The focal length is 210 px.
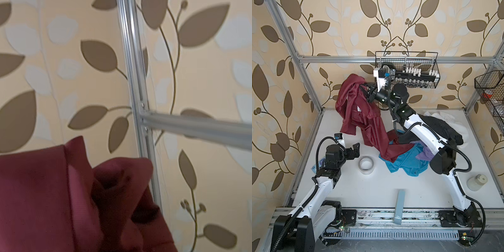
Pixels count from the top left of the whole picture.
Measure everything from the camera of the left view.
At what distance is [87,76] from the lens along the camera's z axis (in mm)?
543

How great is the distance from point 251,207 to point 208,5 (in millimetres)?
326

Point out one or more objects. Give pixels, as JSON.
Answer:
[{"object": "cloth", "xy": [12, 222]}]

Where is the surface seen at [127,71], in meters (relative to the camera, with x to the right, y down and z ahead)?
(-0.001, -0.142, 0.597)

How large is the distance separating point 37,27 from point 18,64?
95mm

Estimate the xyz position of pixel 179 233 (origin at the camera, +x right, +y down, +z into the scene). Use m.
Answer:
(0.124, 0.255, 0.616)

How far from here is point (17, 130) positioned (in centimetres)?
46.4

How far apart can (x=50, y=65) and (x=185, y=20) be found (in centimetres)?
29.9

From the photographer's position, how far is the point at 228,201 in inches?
18.35

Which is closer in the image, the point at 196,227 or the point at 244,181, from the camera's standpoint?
the point at 244,181

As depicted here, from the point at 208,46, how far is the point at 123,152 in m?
0.33

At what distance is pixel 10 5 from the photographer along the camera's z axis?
41.7 centimetres

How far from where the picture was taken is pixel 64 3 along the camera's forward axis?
1.589 feet

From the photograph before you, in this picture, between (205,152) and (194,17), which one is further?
(205,152)

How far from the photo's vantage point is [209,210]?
1.673 ft

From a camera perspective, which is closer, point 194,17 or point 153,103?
point 194,17

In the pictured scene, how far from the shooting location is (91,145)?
572mm

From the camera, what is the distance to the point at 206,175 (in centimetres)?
49.3
